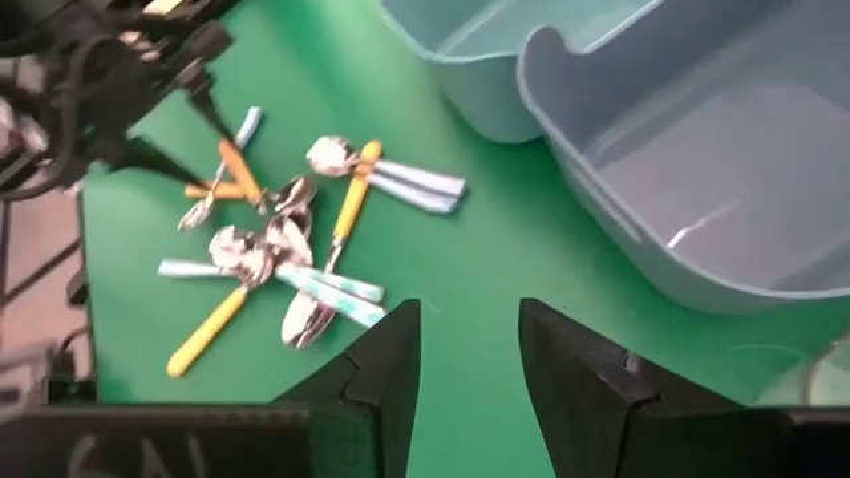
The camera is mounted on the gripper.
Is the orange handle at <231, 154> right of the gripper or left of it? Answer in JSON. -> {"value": "left"}
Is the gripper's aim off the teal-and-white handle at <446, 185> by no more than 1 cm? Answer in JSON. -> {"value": false}
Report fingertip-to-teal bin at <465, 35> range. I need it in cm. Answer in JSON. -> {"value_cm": 36.1}
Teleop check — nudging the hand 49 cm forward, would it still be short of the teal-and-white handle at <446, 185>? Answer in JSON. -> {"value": false}
